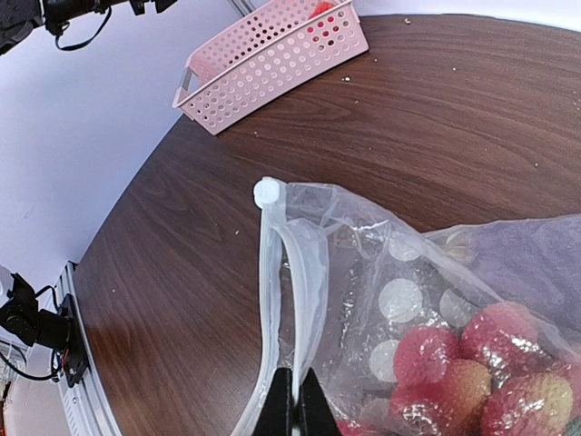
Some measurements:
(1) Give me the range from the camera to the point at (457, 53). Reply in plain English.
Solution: About 296 millimeters.
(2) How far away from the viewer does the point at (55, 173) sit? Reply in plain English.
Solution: It's about 492 millimeters away.
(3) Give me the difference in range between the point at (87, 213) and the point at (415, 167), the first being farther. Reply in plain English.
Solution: 312 millimeters behind.
